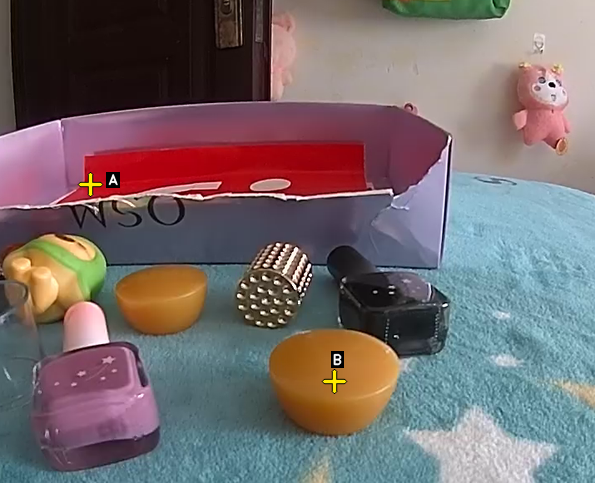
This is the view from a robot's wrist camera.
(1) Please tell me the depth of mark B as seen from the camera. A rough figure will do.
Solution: 5 inches
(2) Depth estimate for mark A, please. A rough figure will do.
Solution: 17 inches
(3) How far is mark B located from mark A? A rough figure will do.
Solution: 15 inches
